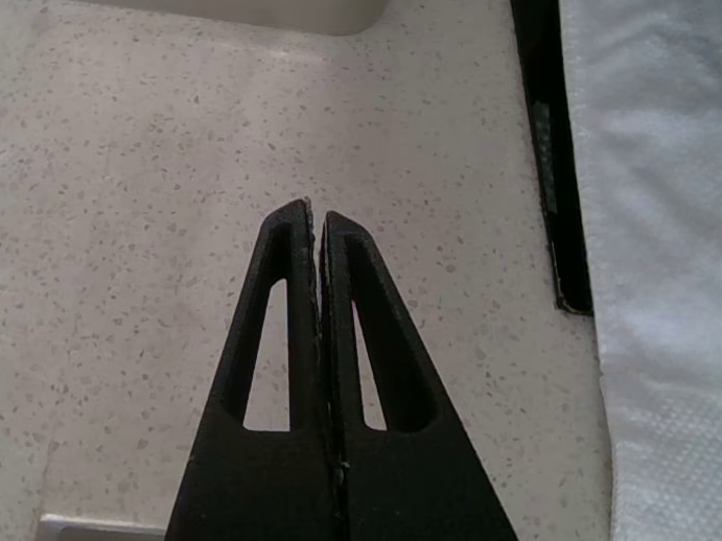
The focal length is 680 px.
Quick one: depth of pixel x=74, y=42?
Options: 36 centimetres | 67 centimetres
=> 36 centimetres
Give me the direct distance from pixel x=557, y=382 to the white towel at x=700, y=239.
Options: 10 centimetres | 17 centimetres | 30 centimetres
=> 10 centimetres
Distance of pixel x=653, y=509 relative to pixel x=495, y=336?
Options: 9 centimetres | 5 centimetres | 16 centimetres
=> 9 centimetres
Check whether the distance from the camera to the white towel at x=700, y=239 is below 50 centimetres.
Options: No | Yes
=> Yes
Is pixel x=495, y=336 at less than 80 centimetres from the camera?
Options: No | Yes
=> Yes
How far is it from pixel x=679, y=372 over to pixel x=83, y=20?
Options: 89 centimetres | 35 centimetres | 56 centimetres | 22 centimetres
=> 35 centimetres
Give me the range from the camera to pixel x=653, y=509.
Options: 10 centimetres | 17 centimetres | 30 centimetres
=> 30 centimetres
